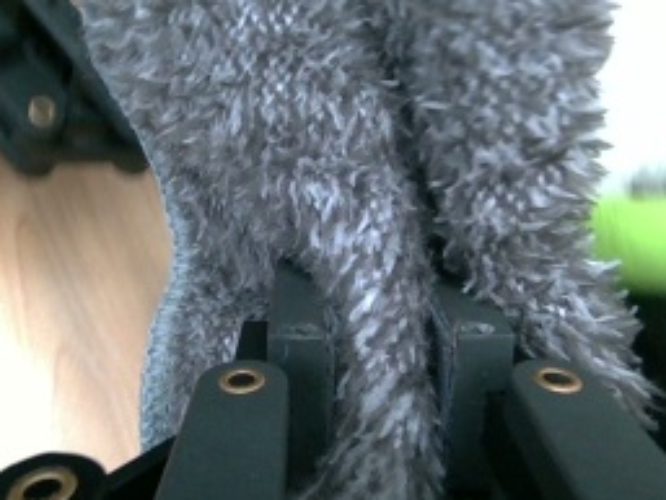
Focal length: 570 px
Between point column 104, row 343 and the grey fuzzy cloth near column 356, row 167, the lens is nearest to the grey fuzzy cloth near column 356, row 167.
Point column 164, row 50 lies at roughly 8.9 centimetres from the camera.
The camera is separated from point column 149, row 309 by 20.6 centimetres.
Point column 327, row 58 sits 8.6 centimetres from the camera.
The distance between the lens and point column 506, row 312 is 8.4 centimetres.
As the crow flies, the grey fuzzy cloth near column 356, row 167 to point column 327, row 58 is 1.7 centimetres.
